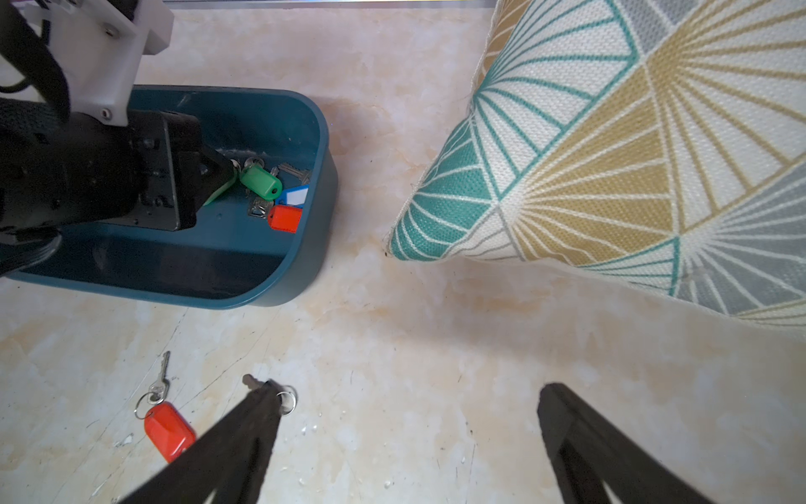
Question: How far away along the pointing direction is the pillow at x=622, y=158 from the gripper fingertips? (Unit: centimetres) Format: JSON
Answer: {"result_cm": 6.3}

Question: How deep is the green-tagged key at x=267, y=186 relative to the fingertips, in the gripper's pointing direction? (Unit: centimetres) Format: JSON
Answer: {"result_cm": 20.3}

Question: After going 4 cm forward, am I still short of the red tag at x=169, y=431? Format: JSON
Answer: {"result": true}

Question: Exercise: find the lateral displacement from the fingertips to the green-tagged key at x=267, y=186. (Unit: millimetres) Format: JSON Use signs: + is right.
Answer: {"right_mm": -135}

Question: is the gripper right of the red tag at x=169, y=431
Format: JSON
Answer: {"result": true}

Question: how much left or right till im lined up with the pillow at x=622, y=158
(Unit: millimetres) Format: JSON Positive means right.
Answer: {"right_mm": 92}

